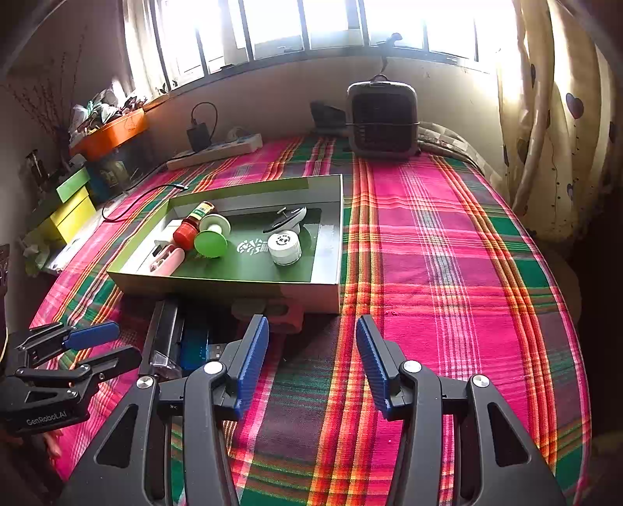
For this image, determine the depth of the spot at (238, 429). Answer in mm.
116 millimetres
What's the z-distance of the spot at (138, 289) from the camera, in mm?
195 millimetres
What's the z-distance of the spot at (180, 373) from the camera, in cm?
13.7 centimetres
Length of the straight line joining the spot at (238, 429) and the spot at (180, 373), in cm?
5.7 centimetres
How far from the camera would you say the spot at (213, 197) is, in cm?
28.2 centimetres
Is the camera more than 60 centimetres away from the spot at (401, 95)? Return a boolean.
False
